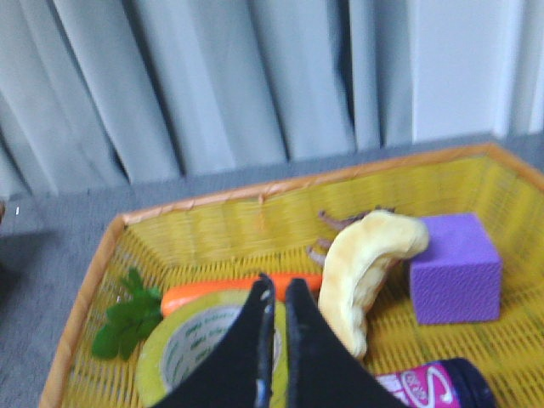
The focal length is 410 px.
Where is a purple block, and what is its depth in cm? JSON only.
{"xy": [455, 269], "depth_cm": 29.4}
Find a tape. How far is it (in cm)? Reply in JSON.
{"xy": [184, 343], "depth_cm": 30.1}
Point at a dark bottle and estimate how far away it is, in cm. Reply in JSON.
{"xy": [428, 388], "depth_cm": 23.5}
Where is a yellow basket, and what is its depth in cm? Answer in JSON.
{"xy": [213, 229], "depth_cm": 42.3}
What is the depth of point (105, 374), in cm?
30.2
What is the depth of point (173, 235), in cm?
42.4
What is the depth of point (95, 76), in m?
0.526
